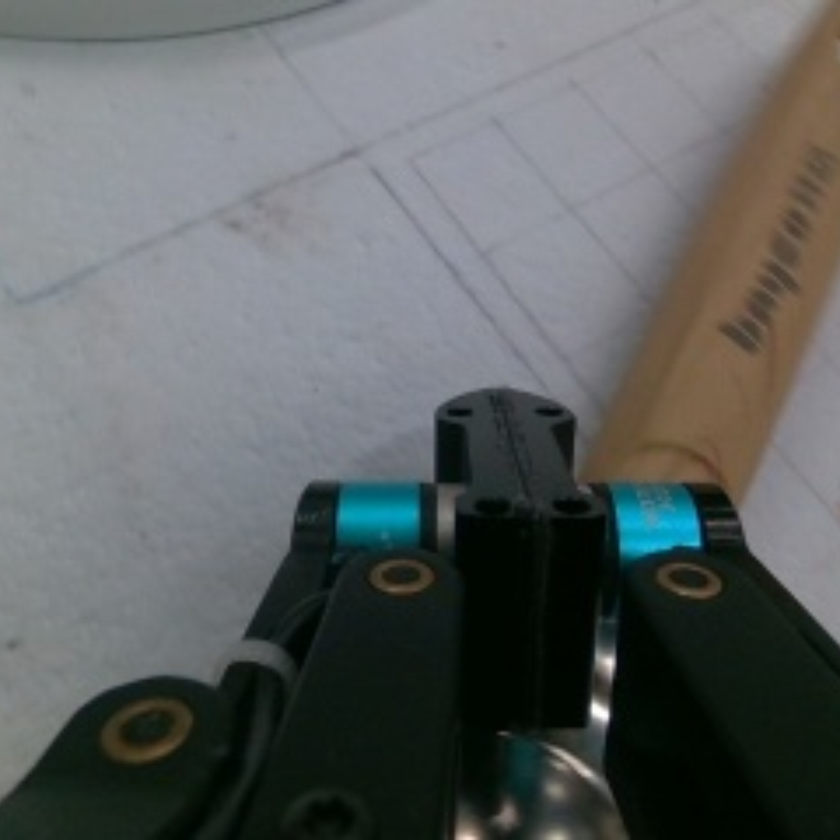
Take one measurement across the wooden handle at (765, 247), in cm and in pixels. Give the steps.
Physical size ≈ 2.4 cm
Edges: (703, 219), (831, 277)
Apparent size = √((831 − 703)² + (277 − 219)²) = 141 px
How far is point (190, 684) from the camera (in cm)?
5.9
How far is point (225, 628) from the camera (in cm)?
10.1
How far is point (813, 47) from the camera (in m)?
0.155
